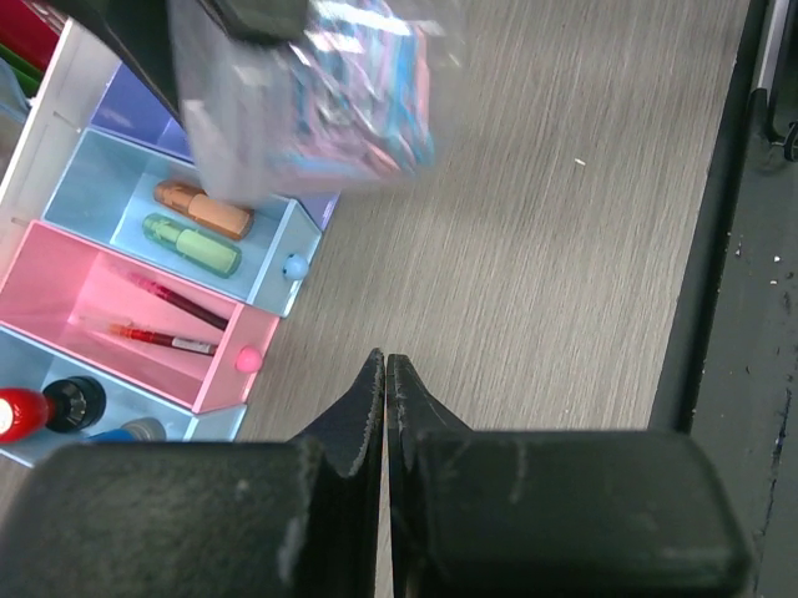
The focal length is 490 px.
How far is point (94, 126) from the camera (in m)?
0.338
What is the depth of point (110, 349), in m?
0.378
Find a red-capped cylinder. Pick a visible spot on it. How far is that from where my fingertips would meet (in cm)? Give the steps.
Where the fingertips would meet: pixel (389, 361), depth ≈ 14.9 cm
Red-capped cylinder: pixel (26, 410), depth ≈ 31.3 cm
Forward = object depth − fingertip depth = 31.3 − 14.9 = 16.4 cm
Right of the fingertips ≈ -23.8 cm
Down from the fingertips ≈ 5.2 cm
Straight-line distance = √(forward² + right² + down²) = √(16.4² + (-23.8)² + 5.2²) = 29.4 cm
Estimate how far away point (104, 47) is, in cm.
36.6
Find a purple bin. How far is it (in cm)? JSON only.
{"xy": [131, 112], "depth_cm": 37.1}
